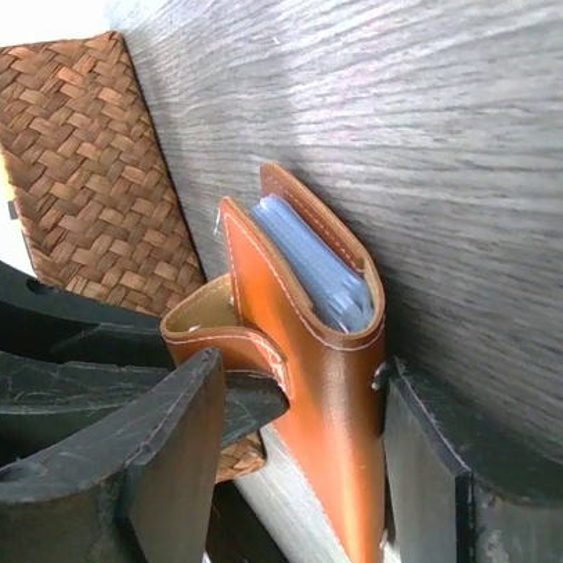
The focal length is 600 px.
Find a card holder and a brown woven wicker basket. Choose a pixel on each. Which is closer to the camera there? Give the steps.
Card holder: at (248, 316), depth ≈ 18.2 cm
Brown woven wicker basket: at (93, 195), depth ≈ 30.3 cm
Compare the depths: 18.2 < 30.3
Closer: card holder
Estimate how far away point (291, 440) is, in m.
0.193
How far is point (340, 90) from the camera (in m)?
0.139
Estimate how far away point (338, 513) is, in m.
0.176
